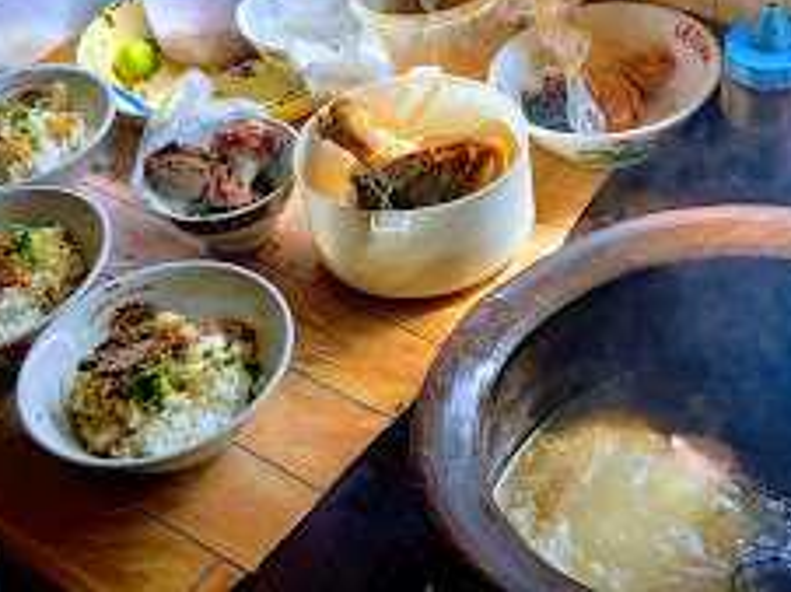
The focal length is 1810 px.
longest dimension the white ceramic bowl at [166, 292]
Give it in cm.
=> around 18.3cm
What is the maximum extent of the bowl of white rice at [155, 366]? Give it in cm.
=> around 17.6cm
